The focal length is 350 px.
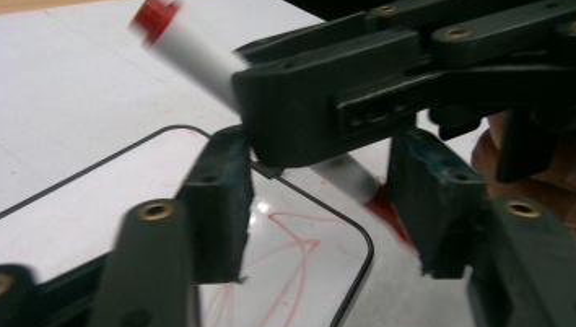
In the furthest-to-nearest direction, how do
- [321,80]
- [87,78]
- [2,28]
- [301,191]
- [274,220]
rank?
[2,28] → [87,78] → [301,191] → [274,220] → [321,80]

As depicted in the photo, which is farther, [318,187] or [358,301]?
[318,187]

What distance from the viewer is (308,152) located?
2.83 inches

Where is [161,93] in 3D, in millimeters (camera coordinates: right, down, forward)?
(-98, -55, 282)

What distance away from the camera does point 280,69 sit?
2.57 inches

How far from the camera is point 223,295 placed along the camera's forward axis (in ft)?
0.542

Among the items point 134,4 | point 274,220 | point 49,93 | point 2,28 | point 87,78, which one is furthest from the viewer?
point 134,4

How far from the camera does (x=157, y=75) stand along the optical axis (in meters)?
0.300

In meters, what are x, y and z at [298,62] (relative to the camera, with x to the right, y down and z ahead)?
(0.002, -0.018, 0.065)

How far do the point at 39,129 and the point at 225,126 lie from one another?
11.6 centimetres

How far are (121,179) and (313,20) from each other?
0.375 m

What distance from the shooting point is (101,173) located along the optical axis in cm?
20.6

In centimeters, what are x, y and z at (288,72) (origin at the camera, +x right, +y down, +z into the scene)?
(0.0, -1.6, 6.3)

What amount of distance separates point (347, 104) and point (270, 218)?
0.148m

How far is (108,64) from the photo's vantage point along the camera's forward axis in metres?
0.297

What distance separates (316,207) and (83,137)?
6.05 inches

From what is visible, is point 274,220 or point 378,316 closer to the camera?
point 378,316

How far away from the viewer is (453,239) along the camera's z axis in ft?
0.194

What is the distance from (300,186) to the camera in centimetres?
23.5

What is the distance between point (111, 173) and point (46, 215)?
40 mm

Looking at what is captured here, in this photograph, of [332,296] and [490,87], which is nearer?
[490,87]

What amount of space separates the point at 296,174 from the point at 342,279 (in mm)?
83

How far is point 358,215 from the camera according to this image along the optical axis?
0.227 meters
